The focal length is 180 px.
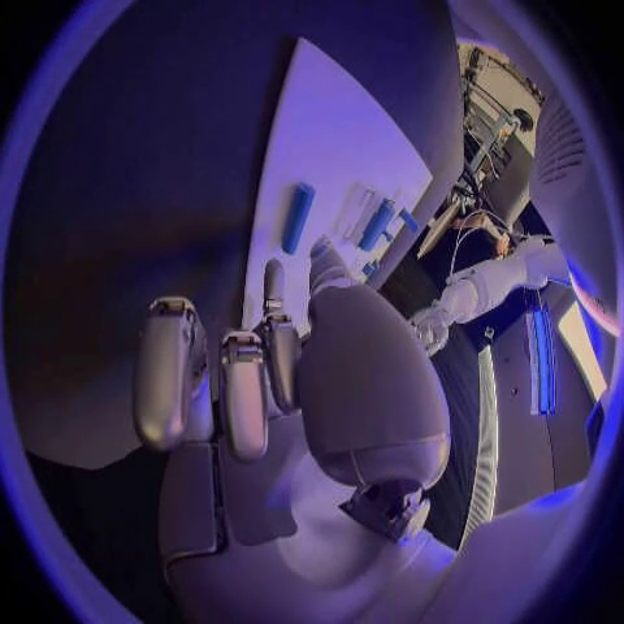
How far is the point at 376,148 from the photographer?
5.44 inches

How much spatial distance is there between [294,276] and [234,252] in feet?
0.299

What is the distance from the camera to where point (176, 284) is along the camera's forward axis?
106 millimetres

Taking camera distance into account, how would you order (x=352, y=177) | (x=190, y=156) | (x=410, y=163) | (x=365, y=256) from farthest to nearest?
(x=365, y=256) → (x=410, y=163) → (x=352, y=177) → (x=190, y=156)

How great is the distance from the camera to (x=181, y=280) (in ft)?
0.352

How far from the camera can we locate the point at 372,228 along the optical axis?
206 millimetres

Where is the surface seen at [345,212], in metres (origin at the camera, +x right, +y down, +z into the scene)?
(0.042, -0.090, 0.185)

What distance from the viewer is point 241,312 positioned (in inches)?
7.39

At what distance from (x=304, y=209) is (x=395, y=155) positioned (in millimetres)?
147

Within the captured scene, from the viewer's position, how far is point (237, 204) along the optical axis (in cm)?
10.2

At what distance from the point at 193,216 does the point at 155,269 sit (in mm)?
39

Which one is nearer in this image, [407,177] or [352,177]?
[352,177]

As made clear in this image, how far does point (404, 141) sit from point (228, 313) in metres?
0.259

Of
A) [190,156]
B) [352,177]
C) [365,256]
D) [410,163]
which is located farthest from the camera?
[365,256]

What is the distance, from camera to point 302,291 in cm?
25.2

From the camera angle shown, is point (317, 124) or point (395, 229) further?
point (395, 229)

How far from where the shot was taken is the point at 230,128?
6.6cm

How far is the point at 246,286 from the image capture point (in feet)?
0.531

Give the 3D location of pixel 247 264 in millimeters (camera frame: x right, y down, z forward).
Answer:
(-53, -32, 145)

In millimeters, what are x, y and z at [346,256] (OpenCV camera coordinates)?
(61, -69, 271)

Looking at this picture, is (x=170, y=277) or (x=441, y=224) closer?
(x=170, y=277)

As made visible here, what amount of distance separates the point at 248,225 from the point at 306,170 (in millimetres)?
54

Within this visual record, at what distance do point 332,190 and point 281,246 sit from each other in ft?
0.208
